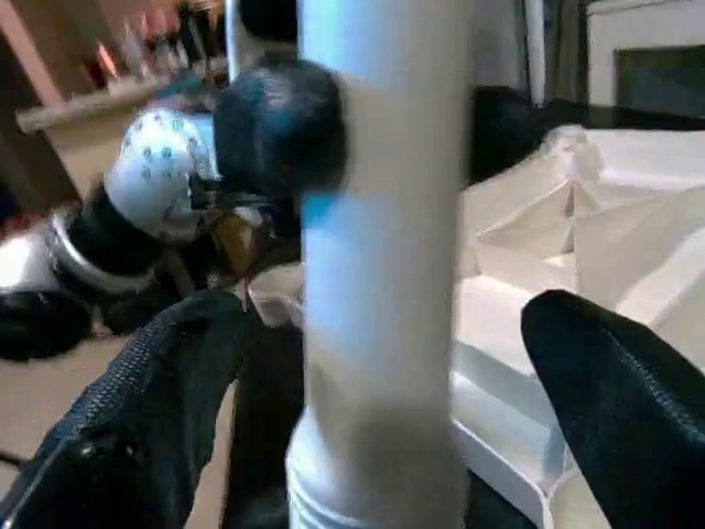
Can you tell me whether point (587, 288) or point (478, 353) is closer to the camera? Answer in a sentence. It's point (478, 353).
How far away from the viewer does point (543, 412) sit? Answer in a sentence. It's about 24.0cm away.
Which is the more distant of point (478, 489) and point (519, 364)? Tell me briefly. point (519, 364)
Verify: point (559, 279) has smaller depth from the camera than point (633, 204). Yes.
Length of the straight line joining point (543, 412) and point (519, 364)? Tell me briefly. Roughly 4.6cm.
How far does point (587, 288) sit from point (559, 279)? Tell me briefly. Close to 2.3cm.
